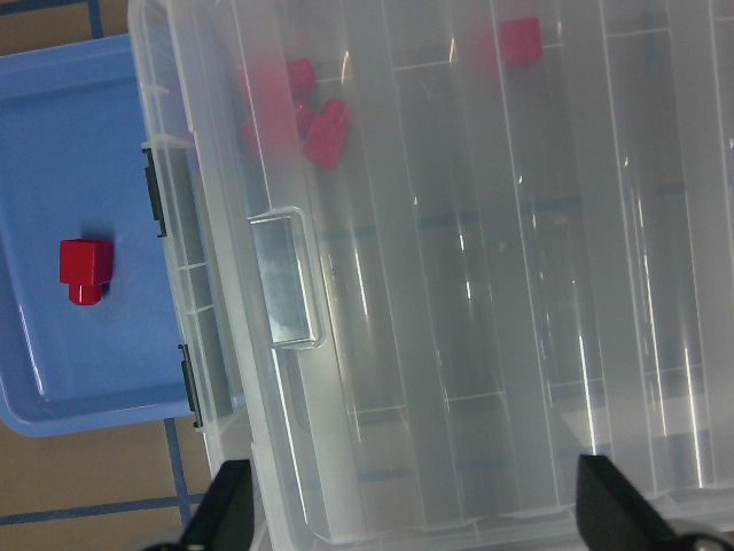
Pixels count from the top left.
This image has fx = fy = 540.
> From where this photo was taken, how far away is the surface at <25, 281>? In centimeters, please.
49.2 centimeters.
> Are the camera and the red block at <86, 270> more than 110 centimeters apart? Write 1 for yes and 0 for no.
0
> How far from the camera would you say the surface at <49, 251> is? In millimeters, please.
488 millimeters.
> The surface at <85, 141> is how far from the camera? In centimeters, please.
47.3 centimeters.
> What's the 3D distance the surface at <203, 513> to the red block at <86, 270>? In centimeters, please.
41.1 centimeters.
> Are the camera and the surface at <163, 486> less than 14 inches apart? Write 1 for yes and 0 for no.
0
